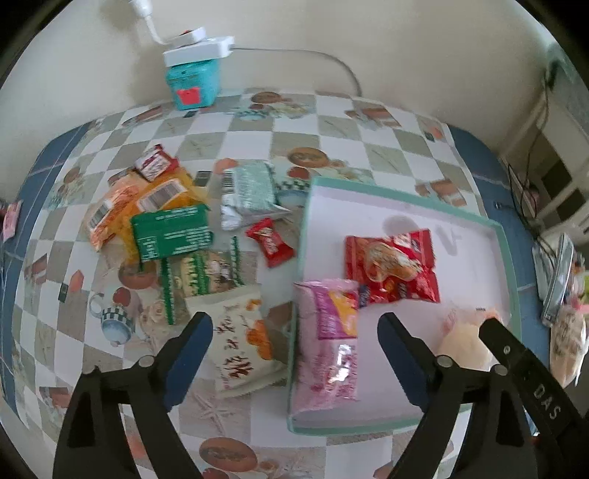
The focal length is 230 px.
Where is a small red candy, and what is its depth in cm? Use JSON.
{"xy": [271, 241], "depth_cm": 20.3}
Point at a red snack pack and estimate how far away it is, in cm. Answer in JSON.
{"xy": [392, 269], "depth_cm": 17.6}
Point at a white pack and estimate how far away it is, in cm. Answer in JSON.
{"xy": [243, 346], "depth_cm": 15.8}
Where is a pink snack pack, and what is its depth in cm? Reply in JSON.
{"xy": [330, 343], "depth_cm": 14.2}
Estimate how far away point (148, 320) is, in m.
0.177
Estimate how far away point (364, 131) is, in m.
0.307
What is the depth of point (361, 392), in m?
0.166
